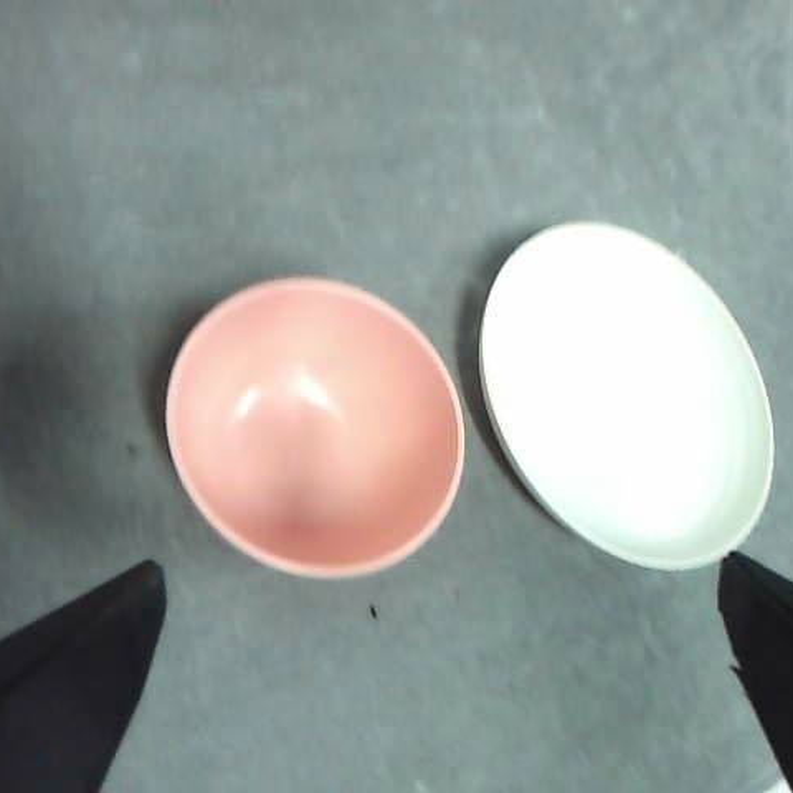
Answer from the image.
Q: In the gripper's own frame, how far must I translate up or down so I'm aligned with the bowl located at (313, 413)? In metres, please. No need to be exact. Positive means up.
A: -0.06
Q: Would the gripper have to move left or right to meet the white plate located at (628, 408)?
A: right
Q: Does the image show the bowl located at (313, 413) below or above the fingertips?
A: above
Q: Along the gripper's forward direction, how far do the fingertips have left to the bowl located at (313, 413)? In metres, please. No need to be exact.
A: 0.22
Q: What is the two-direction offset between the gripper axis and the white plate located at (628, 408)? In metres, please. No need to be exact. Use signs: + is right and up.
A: [0.11, -0.09]
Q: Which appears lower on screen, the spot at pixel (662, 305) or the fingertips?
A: the fingertips
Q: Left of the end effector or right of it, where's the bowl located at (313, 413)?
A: left
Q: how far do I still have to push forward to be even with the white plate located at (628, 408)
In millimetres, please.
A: 305
